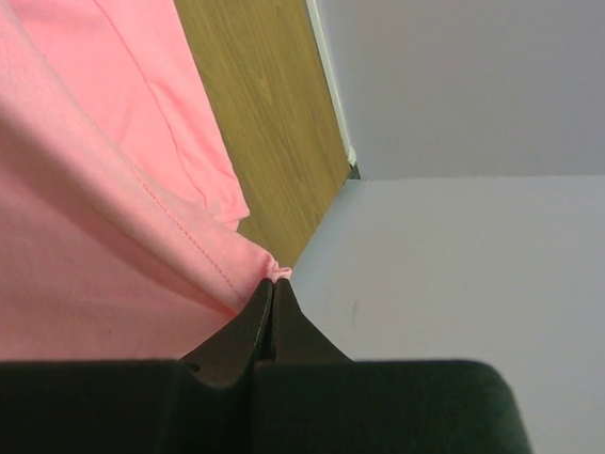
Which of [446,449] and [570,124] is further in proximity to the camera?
[570,124]

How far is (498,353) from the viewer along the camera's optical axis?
1.338 ft

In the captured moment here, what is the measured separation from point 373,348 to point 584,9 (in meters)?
0.421

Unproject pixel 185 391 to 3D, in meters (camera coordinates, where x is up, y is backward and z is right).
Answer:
(-0.015, -0.039, -0.011)

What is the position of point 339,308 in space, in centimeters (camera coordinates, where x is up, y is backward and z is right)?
(-9.6, -50.1, 4.4)

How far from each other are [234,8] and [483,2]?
28.4 centimetres

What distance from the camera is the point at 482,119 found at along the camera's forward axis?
56.5 cm

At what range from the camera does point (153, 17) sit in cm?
31.0

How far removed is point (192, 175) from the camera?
346 mm

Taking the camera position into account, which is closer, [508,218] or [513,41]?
[513,41]

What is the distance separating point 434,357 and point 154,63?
371 mm

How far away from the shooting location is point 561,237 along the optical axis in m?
0.490

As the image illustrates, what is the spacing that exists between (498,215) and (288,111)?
0.301 metres

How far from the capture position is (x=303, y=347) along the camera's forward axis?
0.086 metres

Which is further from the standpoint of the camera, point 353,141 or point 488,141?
point 353,141

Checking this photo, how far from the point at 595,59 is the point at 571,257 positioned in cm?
22.2

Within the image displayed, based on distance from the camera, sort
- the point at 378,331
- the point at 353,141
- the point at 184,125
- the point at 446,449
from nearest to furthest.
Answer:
the point at 446,449
the point at 184,125
the point at 378,331
the point at 353,141

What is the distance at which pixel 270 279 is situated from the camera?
0.149 m

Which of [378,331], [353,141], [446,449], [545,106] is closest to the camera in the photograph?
[446,449]

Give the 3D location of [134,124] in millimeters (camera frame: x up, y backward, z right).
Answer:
(73, -298, -120)

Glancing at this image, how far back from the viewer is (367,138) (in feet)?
2.131

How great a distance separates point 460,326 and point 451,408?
1.473ft

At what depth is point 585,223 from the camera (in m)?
0.497
